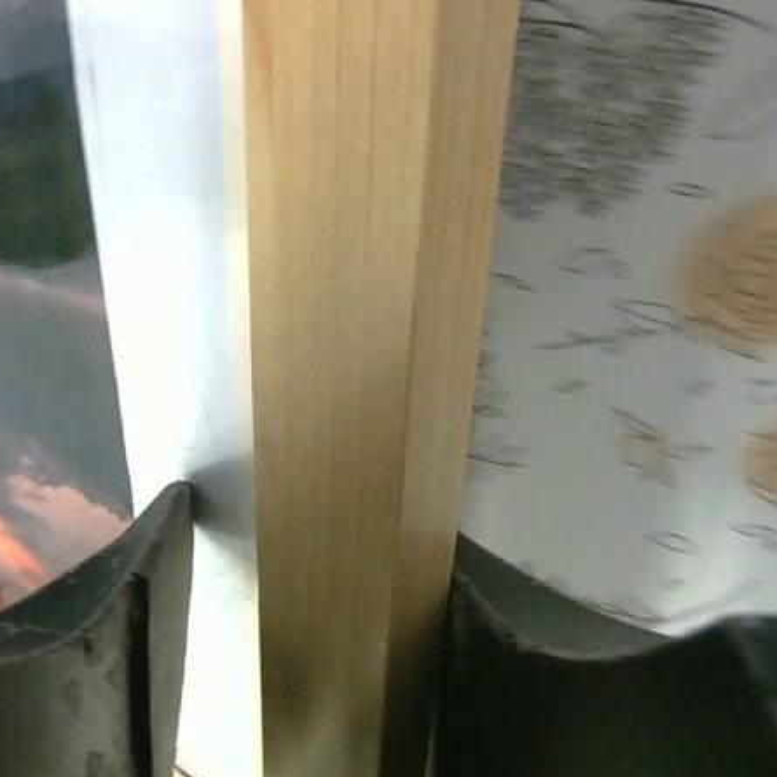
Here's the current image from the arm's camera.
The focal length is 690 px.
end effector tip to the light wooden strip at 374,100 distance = 3.8 inches
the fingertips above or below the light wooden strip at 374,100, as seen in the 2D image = below
